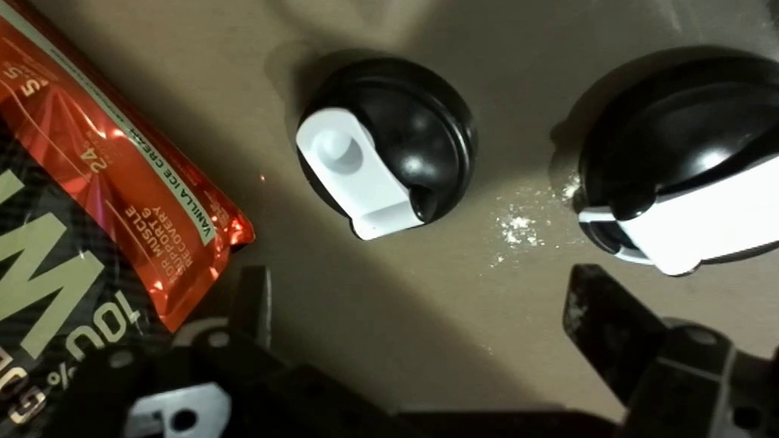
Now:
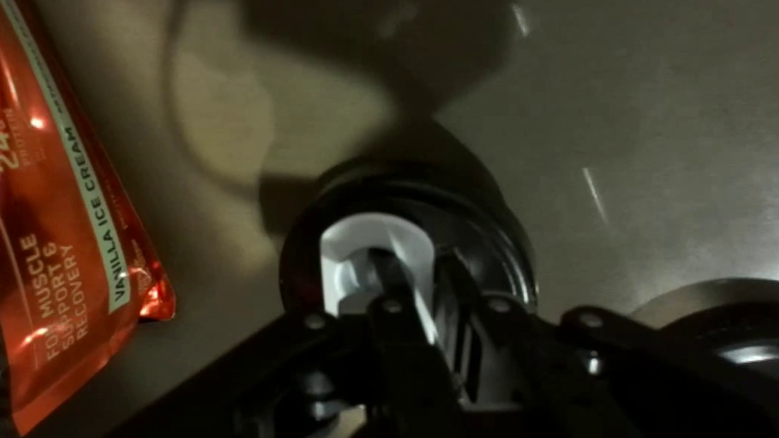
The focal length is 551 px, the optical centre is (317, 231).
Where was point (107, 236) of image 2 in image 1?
[183, 194]
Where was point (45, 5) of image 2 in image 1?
[89, 50]
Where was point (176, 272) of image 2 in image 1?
[246, 205]
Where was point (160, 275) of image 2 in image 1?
[236, 211]
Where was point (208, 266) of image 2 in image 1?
[262, 193]
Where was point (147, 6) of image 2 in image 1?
[147, 25]
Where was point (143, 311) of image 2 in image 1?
[233, 240]
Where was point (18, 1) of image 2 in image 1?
[70, 57]
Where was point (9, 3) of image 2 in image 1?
[65, 61]
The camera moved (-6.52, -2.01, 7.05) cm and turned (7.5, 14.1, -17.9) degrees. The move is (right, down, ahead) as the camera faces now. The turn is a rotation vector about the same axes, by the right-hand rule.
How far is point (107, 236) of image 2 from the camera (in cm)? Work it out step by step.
In image 1: (183, 194)
Lens distortion: small
Without the rotation = (183, 194) rotated by (-7.5, -14.1, 17.9) degrees = (39, 200)
Disparity in x = 39 − 107 = -68 px
Pixels from centre = 39 − 317 = -278 px
Depth = (focal length × move right − pixels from centre × move ahead) / disparity = (551 × (-6.52) − (-278) × 7.05) / (-68) = (-3592.52 − (-1959.9)) / (-68) = -1632.62 / (-68) = 24.0 cm
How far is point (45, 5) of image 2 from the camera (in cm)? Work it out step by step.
In image 1: (89, 50)
Lens distortion: small
Without the rotation = (89, 50) rotated by (-7.5, -14.1, 17.9) degrees = (-8, 21)
Disparity in x = -8 − 45 = -53 px
Pixels from centre = -8 − 317 = -325 px
Depth = (focal length × move right − pixels from centre × move ahead) / disparity = (551 × (-6.52) − (-325) × 7.05) / (-53) = (-3592.52 − (-2291.25)) / (-53) = -1301.27 / (-53) = 24.6 cm
